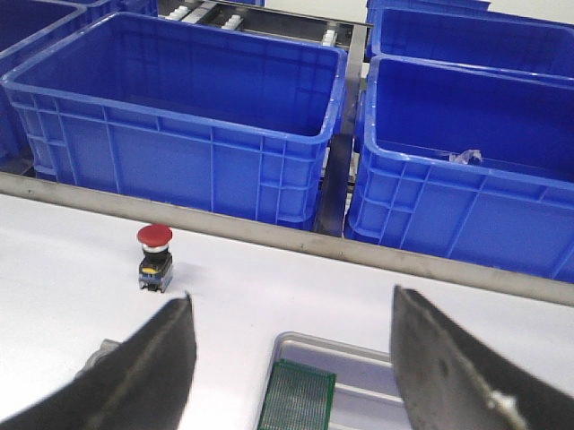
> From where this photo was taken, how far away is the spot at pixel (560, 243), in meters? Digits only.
0.544
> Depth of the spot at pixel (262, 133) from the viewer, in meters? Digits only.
0.523
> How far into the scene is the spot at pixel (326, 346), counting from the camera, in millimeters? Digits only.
477
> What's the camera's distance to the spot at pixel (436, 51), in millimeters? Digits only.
993
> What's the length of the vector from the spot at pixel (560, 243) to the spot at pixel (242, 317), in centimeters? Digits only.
39.5
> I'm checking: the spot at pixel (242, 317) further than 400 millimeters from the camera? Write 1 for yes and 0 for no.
1
